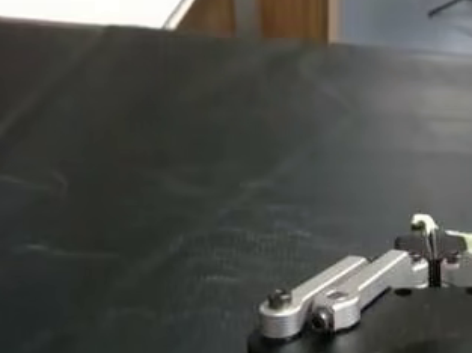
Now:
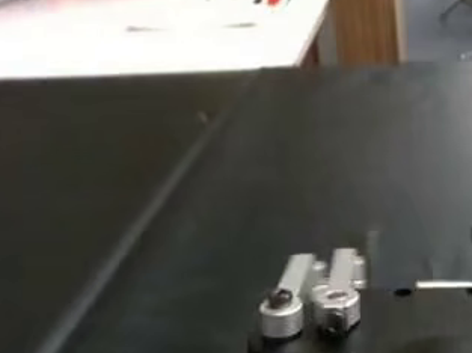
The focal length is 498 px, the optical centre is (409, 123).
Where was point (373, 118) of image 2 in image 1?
[257, 142]
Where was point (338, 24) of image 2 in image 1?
out of view
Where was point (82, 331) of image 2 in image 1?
out of view
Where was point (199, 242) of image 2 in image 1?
out of view
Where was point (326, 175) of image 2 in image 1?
[158, 260]
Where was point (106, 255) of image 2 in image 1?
out of view
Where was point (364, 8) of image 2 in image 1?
out of view
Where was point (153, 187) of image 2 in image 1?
out of view
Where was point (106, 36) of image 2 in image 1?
out of view
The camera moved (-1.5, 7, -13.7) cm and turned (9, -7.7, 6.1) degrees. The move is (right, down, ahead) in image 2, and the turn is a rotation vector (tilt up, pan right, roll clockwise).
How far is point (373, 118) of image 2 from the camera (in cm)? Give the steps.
Same point in image 1: (257, 142)
Lens distortion: small
With the camera's turn undone = (257, 142) rotated by (-9, 7.7, -6.1) degrees = (332, 232)
Shift in y = 232 − 118 = 114 px
Pixels from centre = 232 − 123 = 109 px
Depth = (focal length × move down − pixels from centre × move ahead) ÷ shift = (498 × 7 − 109 × (-13.7)) ÷ 114 = (3486 − (-1493.3)) ÷ 114 = 4979.3 ÷ 114 = 43.7 cm
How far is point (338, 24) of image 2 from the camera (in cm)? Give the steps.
Same point in image 1: out of view, so can't triangulate
Depth ≈ 115.9 cm
